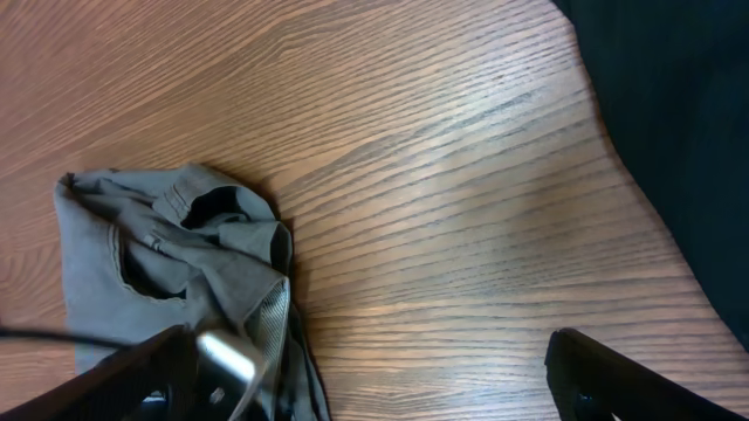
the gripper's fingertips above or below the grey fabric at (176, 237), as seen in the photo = below
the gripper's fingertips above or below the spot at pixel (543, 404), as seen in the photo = above
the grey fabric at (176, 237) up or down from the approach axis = down
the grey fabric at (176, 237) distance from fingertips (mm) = 260
